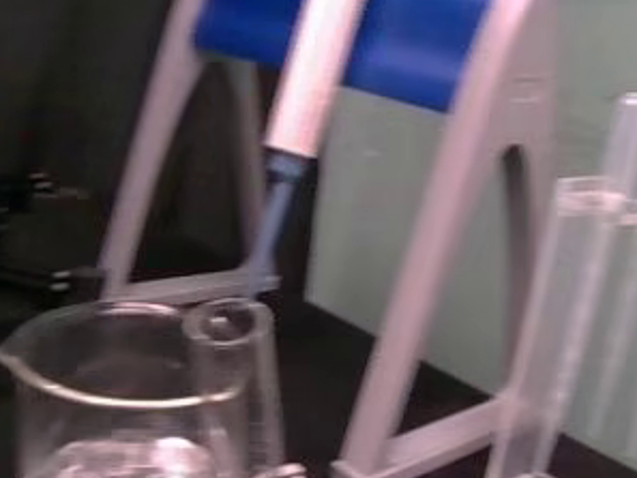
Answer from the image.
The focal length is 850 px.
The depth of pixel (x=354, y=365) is 24.7 inches.
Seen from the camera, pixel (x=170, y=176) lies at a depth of 40.0 inches.
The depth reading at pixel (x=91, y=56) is 36.8 inches.
